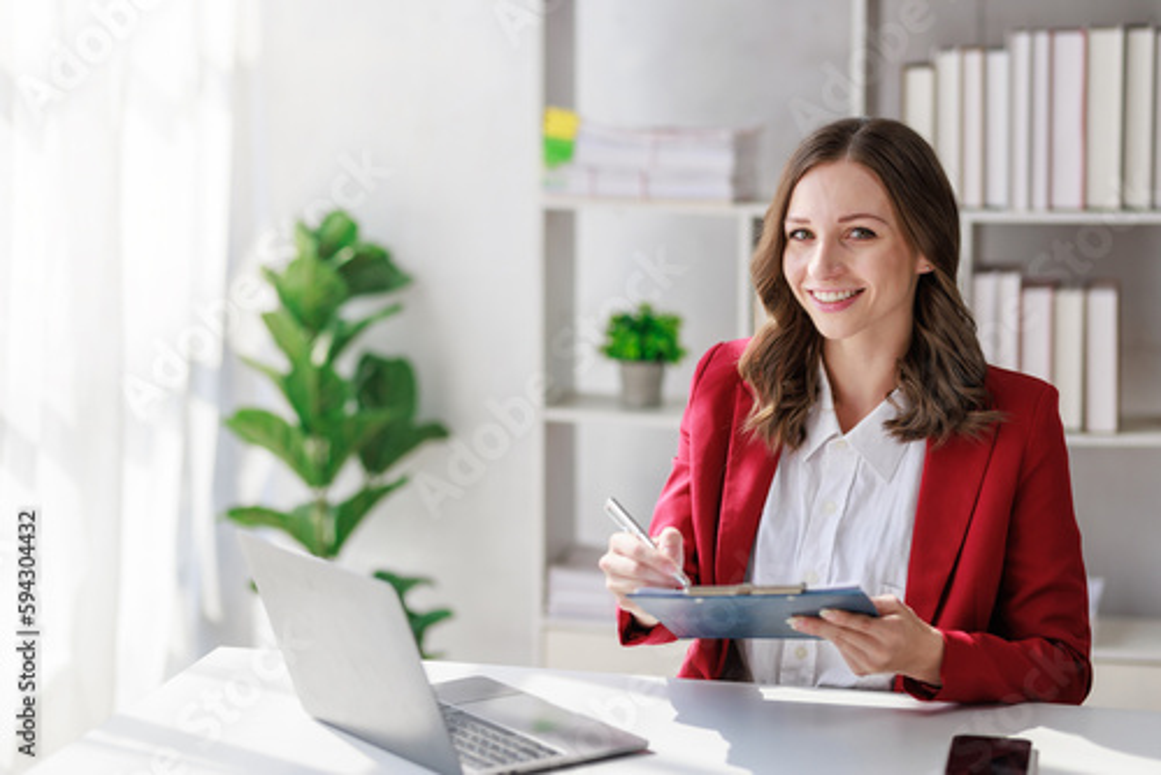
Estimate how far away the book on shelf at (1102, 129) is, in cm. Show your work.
Edge pixels: (1106, 28), (1103, 209)
True size ≈ 35.7 cm
Apparent size = sqrt((1106 - 1103)^2 + (209 - 28)^2) = 181 px
Focal length ≈ 1450 px
Distance = focal length * true size / apparent size = 1450 * 35.7 / 181 = 286.0 cm
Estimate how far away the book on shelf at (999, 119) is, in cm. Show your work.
Edge pixels: (997, 49), (997, 208)
True size ≈ 31.8 cm
Apparent size = 208 - 49 = 159 px
Distance = focal length * true size / apparent size = 1450 * 31.8 / 159 = 290.0 cm
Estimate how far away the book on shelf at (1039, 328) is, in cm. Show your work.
Edge pixels: (1038, 285), (1037, 377)
True size ≈ 18.6 cm
Apparent size = sqrt((1038 - 1037)^2 + (377 - 285)^2) = 92 px
Distance = focal length * true size / apparent size = 1450 * 18.6 / 92 = 293.2 cm
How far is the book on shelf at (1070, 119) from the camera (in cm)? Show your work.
Edge pixels: (1069, 31), (1067, 208)
True size ≈ 35.1 cm
Apparent size = sqrt((1069 - 1067)^2 + (208 - 31)^2) = 177 px
Distance = focal length * true size / apparent size = 1450 * 35.1 / 177 = 287.5 cm
